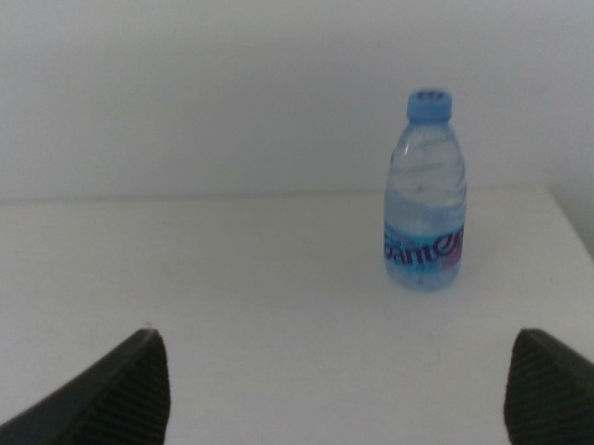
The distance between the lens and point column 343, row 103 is 570 millimetres.
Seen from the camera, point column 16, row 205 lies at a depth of 641 millimetres.
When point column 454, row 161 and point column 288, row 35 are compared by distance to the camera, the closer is point column 454, row 161.
